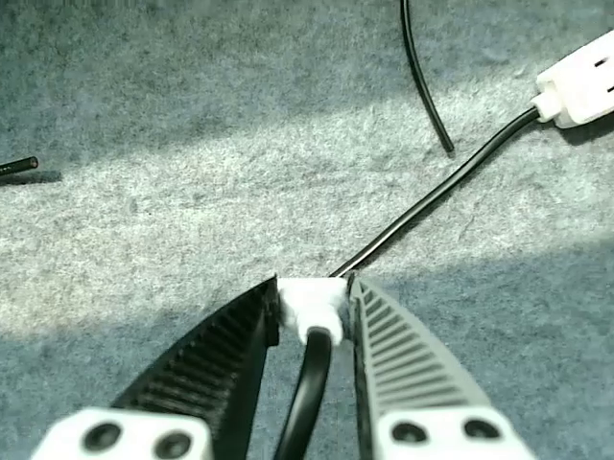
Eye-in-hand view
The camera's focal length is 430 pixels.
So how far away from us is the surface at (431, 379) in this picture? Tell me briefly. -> Roughly 8.8 centimeters from the viewpoint.
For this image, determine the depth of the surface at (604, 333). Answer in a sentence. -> The camera is 20.3 centimeters from the surface at (604, 333).
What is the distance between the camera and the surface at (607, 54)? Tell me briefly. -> 18.4 centimeters.
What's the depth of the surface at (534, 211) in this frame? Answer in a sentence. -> Its depth is about 20.1 centimeters.
